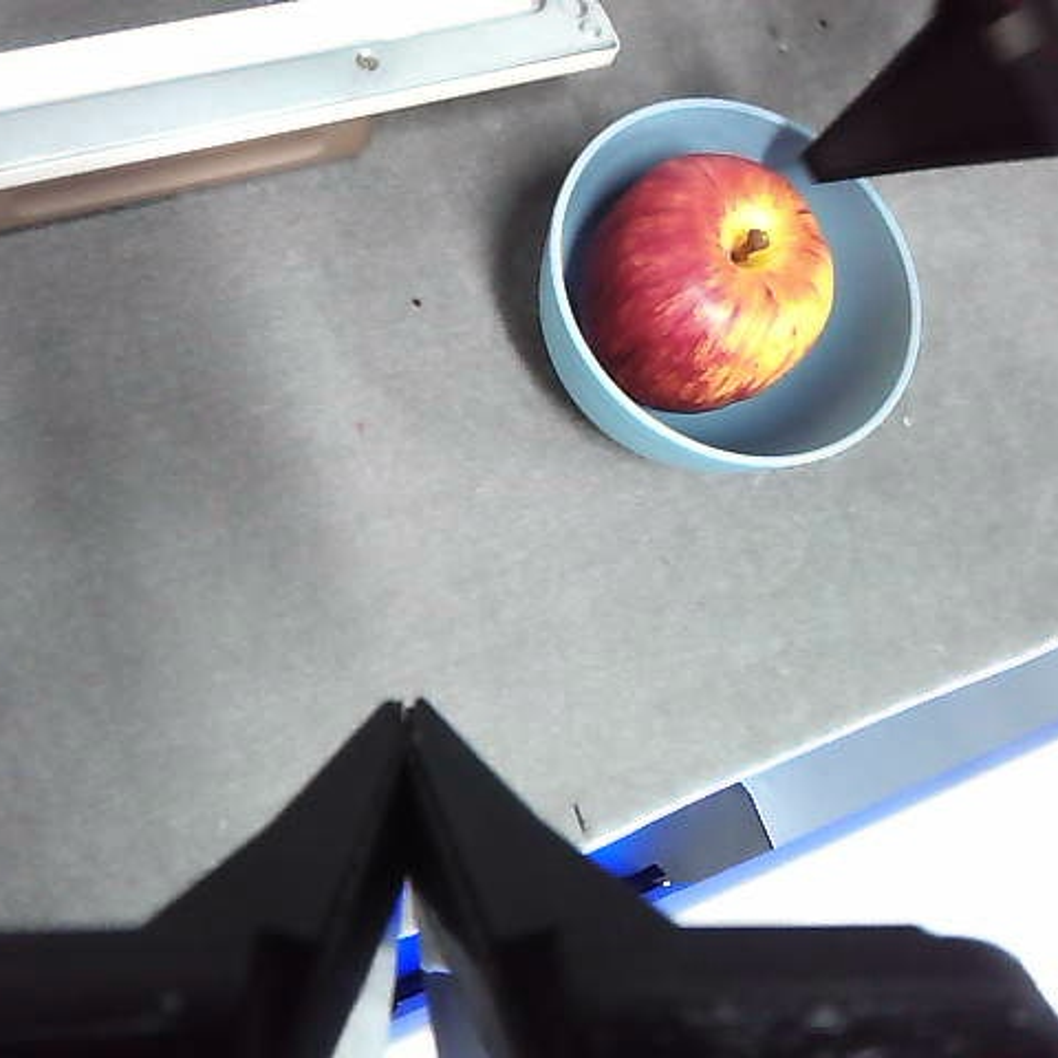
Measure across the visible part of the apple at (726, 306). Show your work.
Real span: about 7.2 cm
Edges: (618, 198), (788, 368)
Span in the image = sqrt((788 - 618)^2 + (368 - 198)^2) = 240 px
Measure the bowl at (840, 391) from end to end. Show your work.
Real span: about 12.2 cm
Edges: (541, 284), (915, 284)
Span in the image = 915 - 541 = 374 px
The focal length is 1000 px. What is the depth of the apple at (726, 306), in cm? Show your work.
Depth = focal length * real span / span in the image = 1000 * 7.2 / 240 = 30.0 cm
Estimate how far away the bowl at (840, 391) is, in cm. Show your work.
Depth = focal length * real span / span in the image = 1000 * 12.2 / 374 = 32.6 cm
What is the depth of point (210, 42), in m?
0.300
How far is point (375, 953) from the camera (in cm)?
9.8
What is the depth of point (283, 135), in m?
0.341
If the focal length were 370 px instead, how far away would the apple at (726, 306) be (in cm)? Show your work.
Depth = focal length * real span / span in the image = 370 * 7.2 / 240 = 11.1 cm
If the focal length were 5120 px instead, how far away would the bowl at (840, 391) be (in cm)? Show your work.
Depth = focal length * real span / span in the image = 5120 * 12.2 / 374 = 167.0 cm
